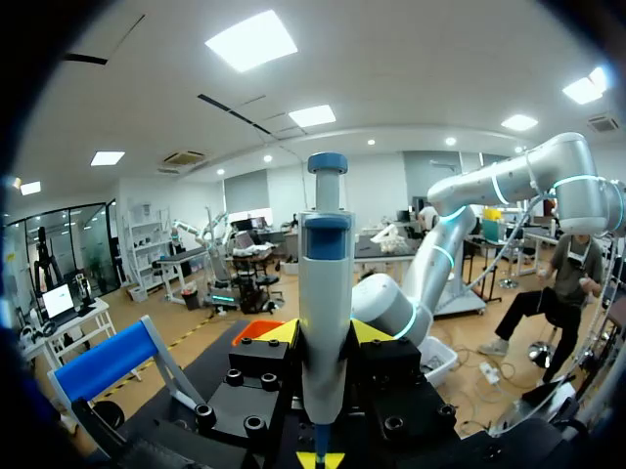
Report the depth value at the spot at (450, 319). Tell me briefly. -> Close to 1.76 m.
Report the depth value at the spot at (219, 189). Tell me briefly. -> Close to 5.63 m.
Report the depth value at the spot at (389, 121). Tell me briefly. -> Close to 3.03 m.
Report the depth value at the spot at (451, 286). Tell me briefly. -> Close to 2.12 m.
